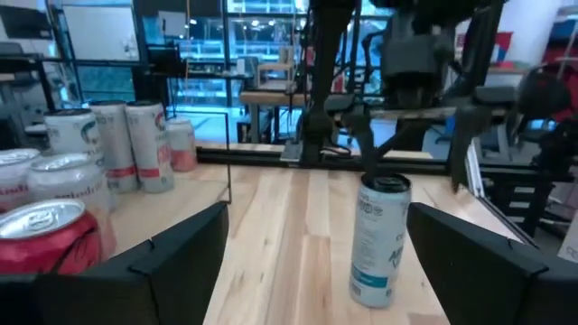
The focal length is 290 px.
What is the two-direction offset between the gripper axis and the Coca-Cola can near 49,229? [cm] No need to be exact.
Left: 18 cm; down: 5 cm
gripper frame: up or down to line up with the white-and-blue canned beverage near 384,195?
Down
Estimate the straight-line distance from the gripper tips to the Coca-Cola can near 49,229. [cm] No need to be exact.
20 cm
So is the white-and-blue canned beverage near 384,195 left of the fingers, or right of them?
Right
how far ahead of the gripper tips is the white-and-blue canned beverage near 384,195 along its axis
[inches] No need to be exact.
7 in
